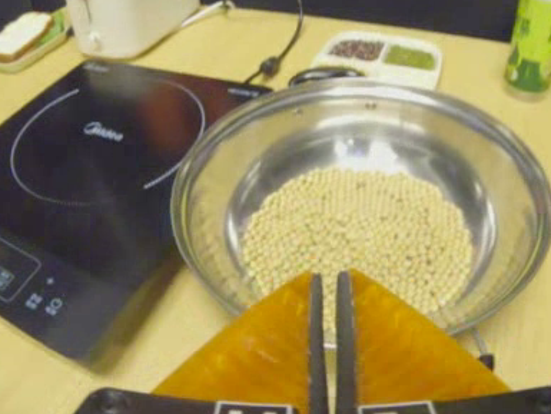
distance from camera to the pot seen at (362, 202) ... 389mm
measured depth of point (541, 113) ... 469mm
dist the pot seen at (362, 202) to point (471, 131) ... 118mm
